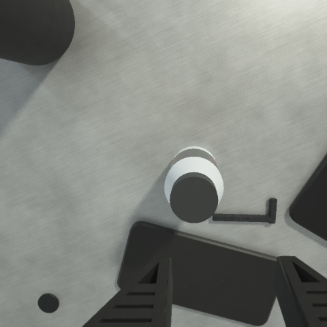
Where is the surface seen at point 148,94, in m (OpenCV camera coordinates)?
(-0.013, -0.060, 0.273)

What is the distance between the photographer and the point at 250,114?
0.877ft

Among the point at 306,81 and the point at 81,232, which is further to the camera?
the point at 81,232

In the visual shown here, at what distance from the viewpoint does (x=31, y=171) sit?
0.296 meters

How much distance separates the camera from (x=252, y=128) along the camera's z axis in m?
0.269

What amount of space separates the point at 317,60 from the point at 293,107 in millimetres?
42

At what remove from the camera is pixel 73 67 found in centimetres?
27.4

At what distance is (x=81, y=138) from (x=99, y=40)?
8.5 centimetres

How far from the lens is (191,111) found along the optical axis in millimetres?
272

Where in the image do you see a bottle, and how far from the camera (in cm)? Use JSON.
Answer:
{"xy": [193, 185], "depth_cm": 19.0}

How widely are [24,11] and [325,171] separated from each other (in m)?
0.254

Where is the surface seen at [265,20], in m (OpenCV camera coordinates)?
(0.084, -0.118, 0.252)

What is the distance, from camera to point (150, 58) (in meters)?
0.267

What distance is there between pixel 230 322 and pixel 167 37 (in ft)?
0.908

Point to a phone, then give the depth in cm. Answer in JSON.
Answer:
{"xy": [205, 272], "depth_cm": 29.1}

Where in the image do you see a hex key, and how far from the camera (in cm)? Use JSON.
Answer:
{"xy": [250, 217], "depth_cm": 27.8}

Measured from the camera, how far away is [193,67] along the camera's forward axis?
264mm

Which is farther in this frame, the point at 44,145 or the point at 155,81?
the point at 44,145

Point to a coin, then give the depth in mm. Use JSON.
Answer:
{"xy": [48, 303], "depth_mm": 320}

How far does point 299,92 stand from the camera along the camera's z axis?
260mm
